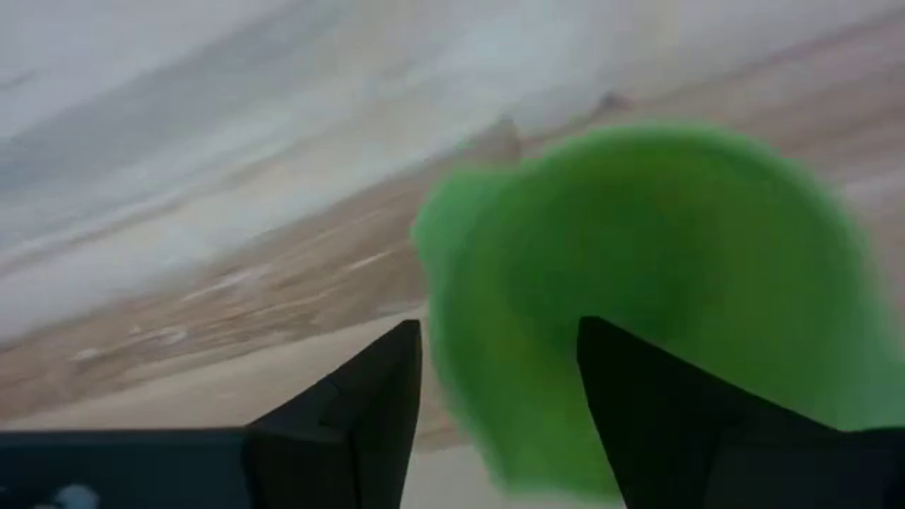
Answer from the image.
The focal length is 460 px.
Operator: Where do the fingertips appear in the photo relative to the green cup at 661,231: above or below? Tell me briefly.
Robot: In the photo, the fingertips are below the green cup at 661,231.
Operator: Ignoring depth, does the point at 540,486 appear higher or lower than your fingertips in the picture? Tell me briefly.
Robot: In the picture, the point at 540,486 appears lower than the fingertips.
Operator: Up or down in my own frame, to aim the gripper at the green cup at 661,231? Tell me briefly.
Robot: Shift up.
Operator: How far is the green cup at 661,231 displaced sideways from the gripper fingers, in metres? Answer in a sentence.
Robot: Measured left/right from the fingertips, the green cup at 661,231 sits 0.040 metres right.
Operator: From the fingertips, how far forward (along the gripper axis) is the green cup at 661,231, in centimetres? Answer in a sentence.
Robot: The green cup at 661,231 lies ahead of the gripper tips, along the gripper axis, by 1.2 centimetres.
